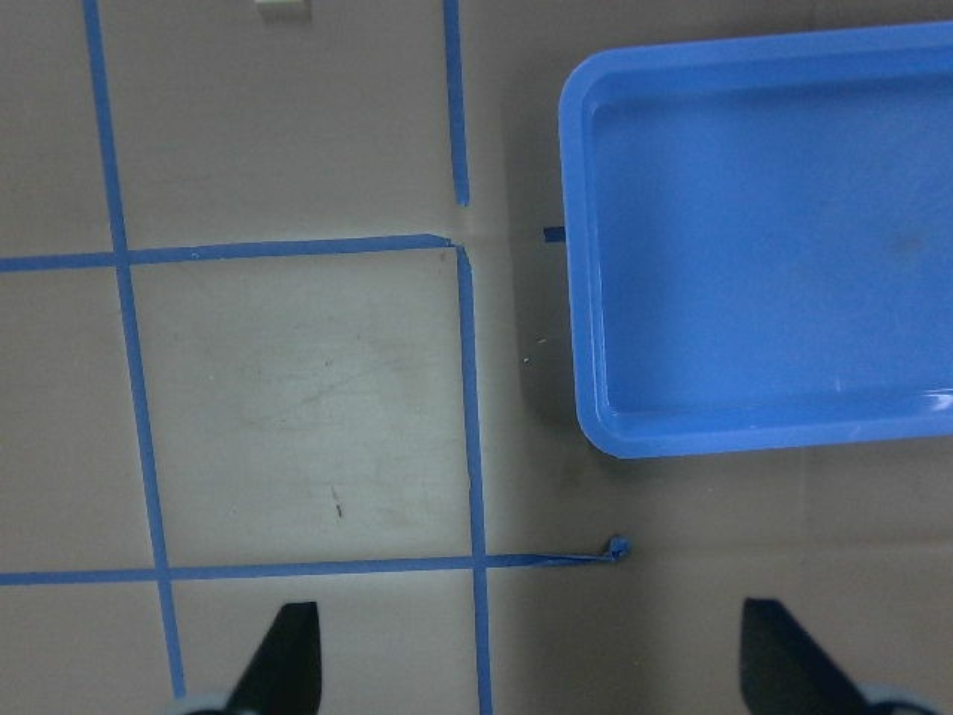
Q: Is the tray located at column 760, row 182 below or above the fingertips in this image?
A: above
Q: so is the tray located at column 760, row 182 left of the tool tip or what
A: no
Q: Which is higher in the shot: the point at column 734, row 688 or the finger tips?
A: the finger tips
